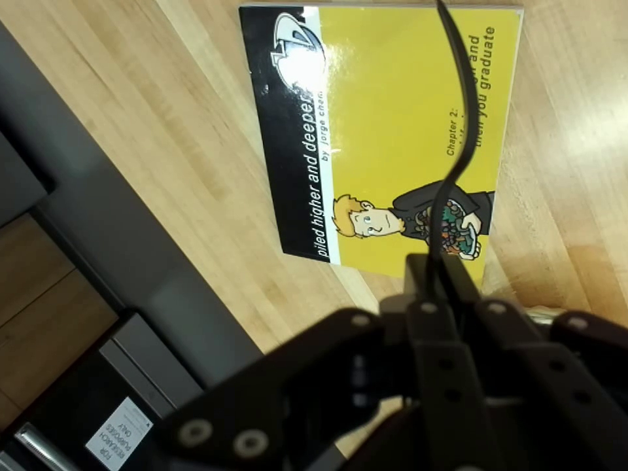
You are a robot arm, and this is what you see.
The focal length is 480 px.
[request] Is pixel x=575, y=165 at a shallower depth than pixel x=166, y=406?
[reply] yes
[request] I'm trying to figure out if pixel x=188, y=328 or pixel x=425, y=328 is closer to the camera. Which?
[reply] pixel x=425, y=328
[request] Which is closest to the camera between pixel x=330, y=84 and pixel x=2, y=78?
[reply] pixel x=330, y=84
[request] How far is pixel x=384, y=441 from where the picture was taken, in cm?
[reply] 8.3cm
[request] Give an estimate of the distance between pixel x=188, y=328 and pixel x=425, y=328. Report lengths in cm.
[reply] 259.6cm
